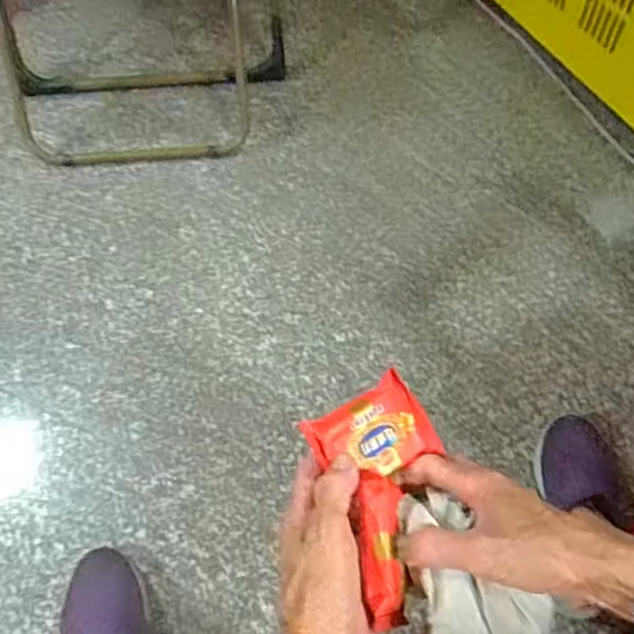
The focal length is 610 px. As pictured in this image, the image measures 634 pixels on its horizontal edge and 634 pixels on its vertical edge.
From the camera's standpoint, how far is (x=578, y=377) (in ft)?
3.007

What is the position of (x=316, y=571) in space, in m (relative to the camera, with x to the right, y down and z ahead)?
(0.000, 0.141, 0.336)

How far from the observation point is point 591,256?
103.4 cm

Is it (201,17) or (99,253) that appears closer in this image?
(99,253)

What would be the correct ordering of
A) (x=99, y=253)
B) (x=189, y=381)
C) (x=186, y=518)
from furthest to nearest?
1. (x=99, y=253)
2. (x=189, y=381)
3. (x=186, y=518)

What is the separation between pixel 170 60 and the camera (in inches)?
55.35

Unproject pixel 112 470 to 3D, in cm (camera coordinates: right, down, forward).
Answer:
(-28.7, 21.5, 85.3)

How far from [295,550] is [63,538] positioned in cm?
57.4

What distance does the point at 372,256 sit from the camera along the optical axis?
1042 mm

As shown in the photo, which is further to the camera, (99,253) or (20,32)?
(20,32)

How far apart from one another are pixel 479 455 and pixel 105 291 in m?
0.648

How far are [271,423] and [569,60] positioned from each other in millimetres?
987

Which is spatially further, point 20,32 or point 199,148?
point 20,32

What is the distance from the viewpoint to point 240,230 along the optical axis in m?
1.087

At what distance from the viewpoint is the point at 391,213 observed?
1.106 m

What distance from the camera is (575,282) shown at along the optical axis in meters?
1.015

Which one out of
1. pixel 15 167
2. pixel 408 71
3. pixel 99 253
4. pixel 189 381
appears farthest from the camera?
pixel 408 71

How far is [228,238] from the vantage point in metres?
1.074

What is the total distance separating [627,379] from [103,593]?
0.776 metres

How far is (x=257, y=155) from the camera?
3.897ft

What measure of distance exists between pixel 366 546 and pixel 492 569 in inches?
2.88

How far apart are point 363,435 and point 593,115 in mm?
1070

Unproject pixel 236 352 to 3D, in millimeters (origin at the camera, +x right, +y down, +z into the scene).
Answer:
(-126, 55, 950)
